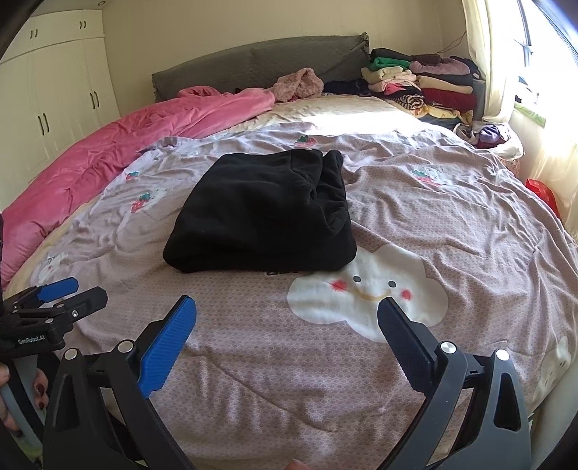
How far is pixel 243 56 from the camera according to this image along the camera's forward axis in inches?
62.56

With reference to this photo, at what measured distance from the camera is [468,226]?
0.754ft

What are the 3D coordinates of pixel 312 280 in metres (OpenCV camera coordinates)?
(0.022, 0.043, 0.211)

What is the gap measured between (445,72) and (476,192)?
5.558 ft

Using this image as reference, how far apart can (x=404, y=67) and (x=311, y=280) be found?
189.4 cm

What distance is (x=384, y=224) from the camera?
254 mm

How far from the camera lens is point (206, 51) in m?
1.634

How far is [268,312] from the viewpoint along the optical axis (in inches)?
7.60

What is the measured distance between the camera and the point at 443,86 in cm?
111.7

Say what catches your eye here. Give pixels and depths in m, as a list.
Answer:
- bed (473, 223): 0.236 m
- grey headboard (259, 64): 1.628 m

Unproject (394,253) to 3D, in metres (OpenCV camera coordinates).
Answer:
(0.106, 0.019, 0.210)

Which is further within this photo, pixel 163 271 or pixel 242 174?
pixel 242 174

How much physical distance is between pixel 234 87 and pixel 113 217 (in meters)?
1.916

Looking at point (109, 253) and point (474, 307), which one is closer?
point (474, 307)

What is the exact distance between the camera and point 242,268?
0.738 feet

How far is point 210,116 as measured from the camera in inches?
35.27

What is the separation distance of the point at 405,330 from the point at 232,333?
0.150 m

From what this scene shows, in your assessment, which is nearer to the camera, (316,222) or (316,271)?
(316,222)
